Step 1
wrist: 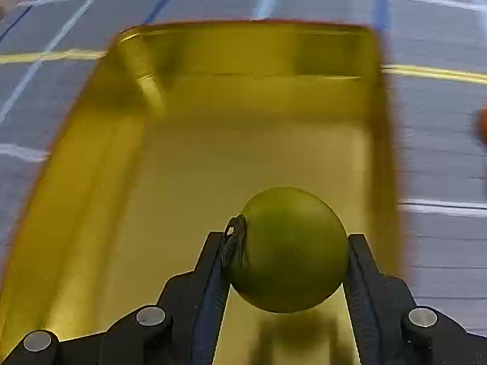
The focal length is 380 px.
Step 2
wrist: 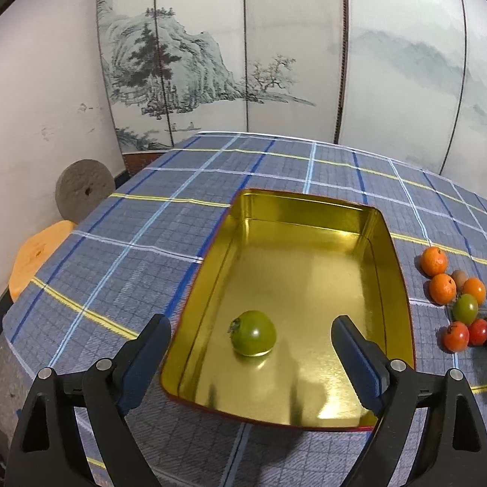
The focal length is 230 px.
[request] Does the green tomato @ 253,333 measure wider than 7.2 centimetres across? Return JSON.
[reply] {"answer": false}
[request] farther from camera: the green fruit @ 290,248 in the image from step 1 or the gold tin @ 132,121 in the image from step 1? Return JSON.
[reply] {"answer": "gold tin"}
